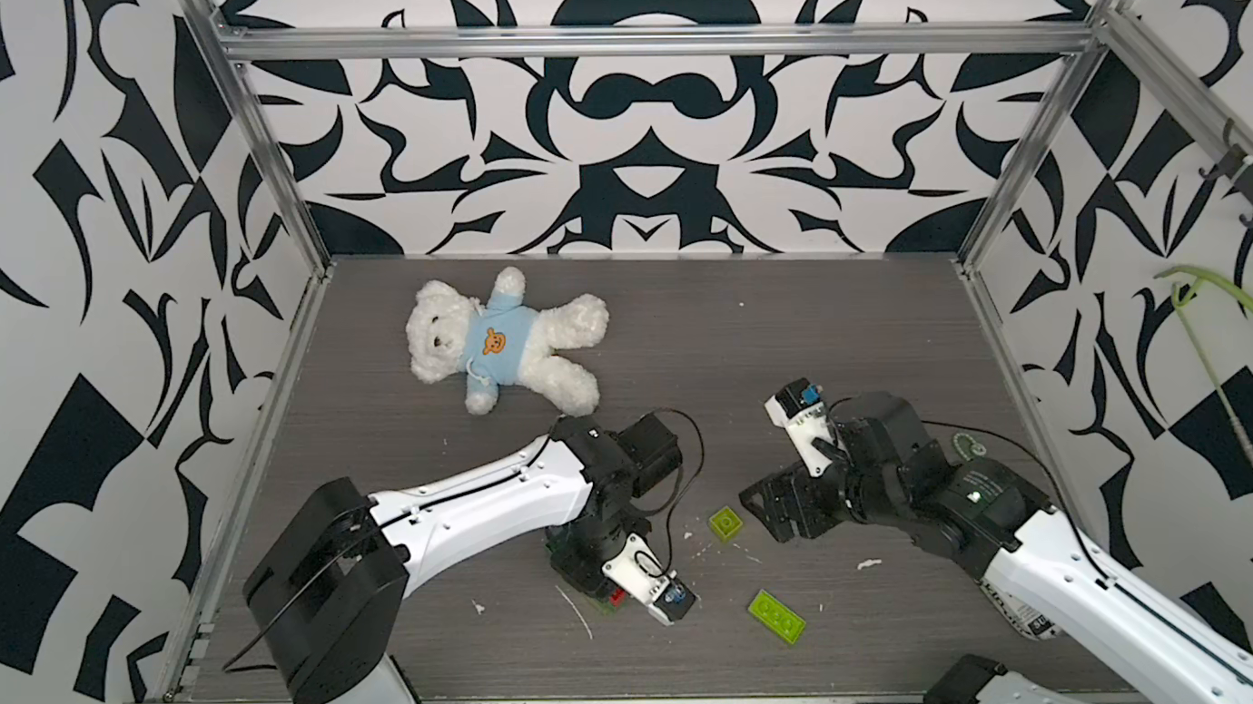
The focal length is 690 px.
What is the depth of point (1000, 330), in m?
1.201
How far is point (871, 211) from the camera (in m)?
1.204
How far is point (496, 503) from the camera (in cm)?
51.6
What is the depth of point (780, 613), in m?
0.844
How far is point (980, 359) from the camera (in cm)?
113.1
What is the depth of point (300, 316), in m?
1.212
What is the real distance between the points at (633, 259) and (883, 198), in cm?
44.6
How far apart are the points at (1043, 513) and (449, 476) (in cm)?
44.8
